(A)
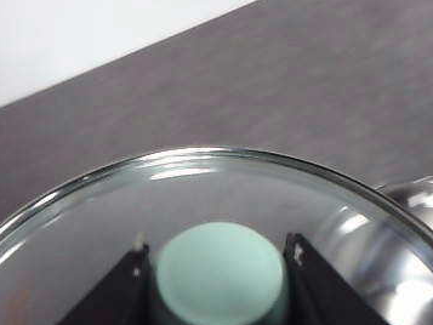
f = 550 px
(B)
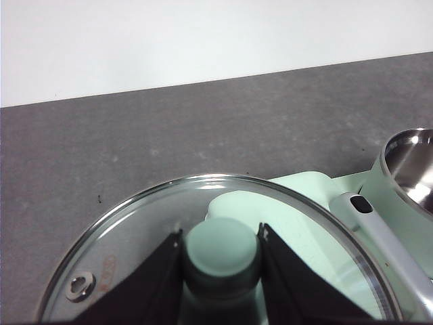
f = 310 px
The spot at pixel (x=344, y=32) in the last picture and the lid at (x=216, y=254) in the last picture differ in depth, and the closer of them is the lid at (x=216, y=254) in the last picture.
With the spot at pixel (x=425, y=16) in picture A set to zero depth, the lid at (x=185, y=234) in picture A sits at -0.59 m.
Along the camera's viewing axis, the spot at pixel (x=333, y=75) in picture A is 0.62 m out.
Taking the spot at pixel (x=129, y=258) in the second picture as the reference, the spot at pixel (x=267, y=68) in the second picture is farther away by 0.56 m.
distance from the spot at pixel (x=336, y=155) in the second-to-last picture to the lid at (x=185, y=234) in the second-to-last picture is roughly 0.44 m
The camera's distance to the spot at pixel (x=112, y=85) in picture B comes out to 0.64 m.
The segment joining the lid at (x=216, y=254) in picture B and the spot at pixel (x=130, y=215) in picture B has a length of 0.09 m.
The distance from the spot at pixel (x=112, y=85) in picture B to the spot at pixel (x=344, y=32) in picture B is 0.54 m.
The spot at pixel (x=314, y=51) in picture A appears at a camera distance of 0.65 m.
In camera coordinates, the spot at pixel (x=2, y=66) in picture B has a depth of 0.56 m.
